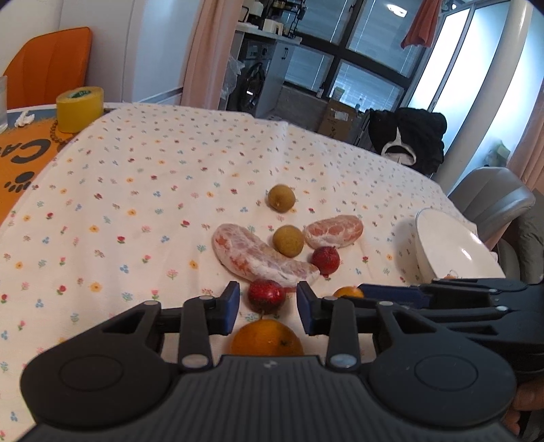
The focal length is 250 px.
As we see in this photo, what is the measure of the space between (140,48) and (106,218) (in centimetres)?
74.8

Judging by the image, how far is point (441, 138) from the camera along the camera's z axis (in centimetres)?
104.4

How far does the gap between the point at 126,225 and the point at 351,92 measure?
9.134 feet

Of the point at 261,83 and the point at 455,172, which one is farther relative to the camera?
the point at 261,83

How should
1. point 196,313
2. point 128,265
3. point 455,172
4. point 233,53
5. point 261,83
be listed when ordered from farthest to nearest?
point 261,83 → point 233,53 → point 455,172 → point 128,265 → point 196,313

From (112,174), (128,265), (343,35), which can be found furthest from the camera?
(343,35)

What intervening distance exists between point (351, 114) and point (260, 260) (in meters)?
2.413

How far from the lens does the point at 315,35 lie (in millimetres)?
2063

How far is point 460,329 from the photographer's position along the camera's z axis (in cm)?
8.4

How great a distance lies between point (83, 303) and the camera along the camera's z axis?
4.98 inches

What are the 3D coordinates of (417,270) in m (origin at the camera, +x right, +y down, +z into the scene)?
(0.168, 0.048, 0.250)

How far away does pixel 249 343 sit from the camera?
12.2 cm

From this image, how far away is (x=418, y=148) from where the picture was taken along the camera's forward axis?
1.008m

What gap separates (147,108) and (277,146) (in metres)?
0.234

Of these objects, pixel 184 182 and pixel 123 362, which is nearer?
pixel 123 362

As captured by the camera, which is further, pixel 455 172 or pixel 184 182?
pixel 455 172

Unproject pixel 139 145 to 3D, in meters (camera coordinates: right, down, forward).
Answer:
(-0.161, -0.102, 0.272)

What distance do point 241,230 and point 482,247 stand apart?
35.8 centimetres

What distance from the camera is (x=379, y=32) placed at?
1808mm

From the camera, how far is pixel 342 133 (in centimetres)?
226.4

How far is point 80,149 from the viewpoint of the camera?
21.8 centimetres

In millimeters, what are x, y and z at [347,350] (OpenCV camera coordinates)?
(22, 35, 64)

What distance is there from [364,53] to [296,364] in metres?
2.840
